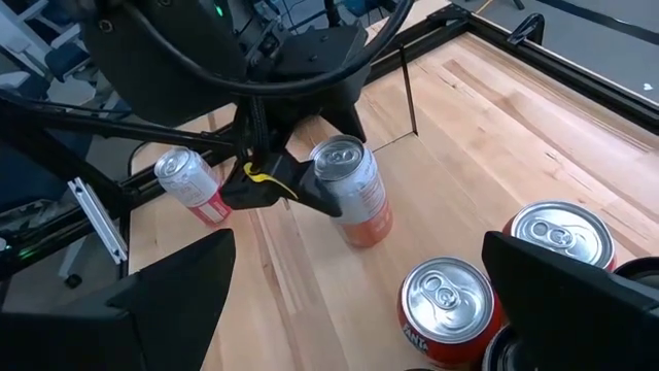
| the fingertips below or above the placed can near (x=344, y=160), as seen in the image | Below |
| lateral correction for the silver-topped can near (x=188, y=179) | Left |
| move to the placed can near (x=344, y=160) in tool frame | 0.4cm to the left, 2.9cm down, 19.6cm forward |
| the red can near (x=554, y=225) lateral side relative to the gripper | Right |
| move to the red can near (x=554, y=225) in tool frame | 12.9cm to the right, 4.3cm down, 9.5cm forward |
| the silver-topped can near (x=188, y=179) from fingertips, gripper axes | 21.2cm to the left, 9.7cm down, 33.1cm forward |
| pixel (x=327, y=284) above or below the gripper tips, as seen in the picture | Below |
